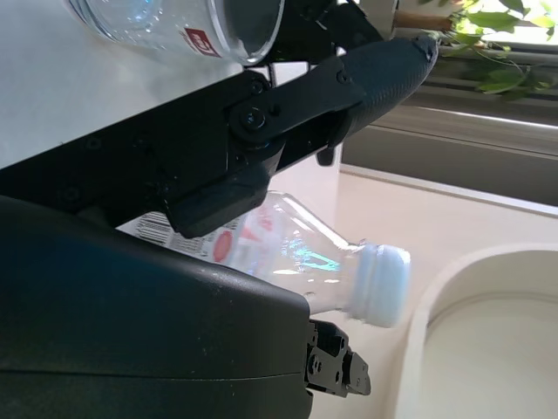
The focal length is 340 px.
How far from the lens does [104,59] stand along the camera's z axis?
0.17 m

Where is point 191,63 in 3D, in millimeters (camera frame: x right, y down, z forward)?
(-64, -100, 232)

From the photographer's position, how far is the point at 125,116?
19.1 centimetres

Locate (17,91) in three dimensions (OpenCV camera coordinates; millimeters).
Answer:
(-112, -49, 141)

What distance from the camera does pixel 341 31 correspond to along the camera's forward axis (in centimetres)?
21.6

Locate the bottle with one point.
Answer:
[296, 257]

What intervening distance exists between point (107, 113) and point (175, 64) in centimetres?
6.2

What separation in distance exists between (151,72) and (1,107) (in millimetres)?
85

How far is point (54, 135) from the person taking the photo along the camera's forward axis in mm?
158

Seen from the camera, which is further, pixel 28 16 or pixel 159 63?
pixel 159 63

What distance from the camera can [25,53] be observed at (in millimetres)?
141

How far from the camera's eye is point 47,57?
0.490 ft

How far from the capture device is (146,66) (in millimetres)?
198

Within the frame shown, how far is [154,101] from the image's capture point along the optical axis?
0.684ft

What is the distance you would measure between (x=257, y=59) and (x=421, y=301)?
2.632 ft

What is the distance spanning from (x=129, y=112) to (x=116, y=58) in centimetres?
2.8
